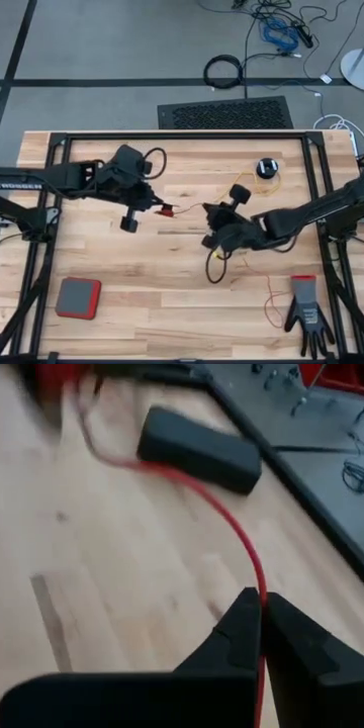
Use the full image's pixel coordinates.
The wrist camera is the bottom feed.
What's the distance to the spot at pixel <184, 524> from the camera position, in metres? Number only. 0.370
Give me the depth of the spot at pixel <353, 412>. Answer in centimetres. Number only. 329.4
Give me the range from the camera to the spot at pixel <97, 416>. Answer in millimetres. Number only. 447
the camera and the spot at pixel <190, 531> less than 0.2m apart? No.
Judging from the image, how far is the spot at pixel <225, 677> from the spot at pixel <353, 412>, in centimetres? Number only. 401.6
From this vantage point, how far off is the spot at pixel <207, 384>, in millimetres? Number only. 602
